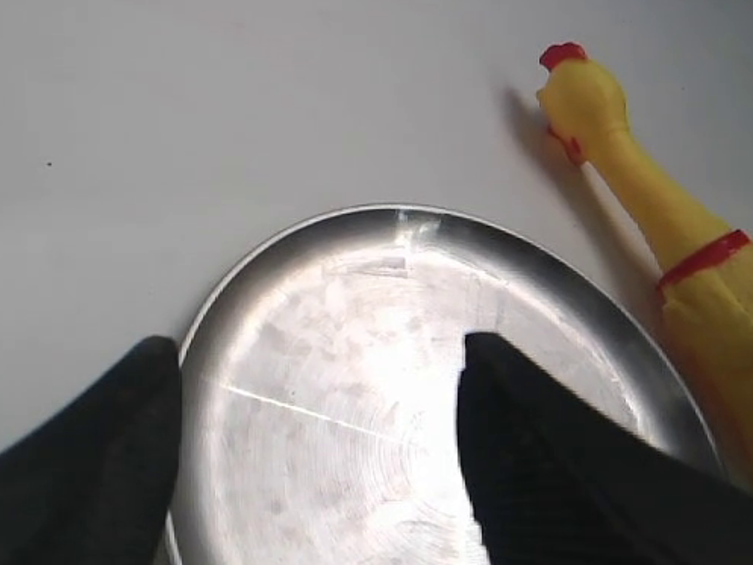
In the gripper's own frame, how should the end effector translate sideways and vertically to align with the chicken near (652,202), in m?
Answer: right: 0.180 meters, then down: 0.062 meters
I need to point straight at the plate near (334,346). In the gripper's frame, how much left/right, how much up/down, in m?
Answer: right: 0.007 meters, then down: 0.108 meters
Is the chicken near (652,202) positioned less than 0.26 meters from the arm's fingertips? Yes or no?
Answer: no
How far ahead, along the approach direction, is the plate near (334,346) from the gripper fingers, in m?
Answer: 0.208 meters
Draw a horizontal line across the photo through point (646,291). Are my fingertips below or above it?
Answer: below
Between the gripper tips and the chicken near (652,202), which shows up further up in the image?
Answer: the chicken near (652,202)
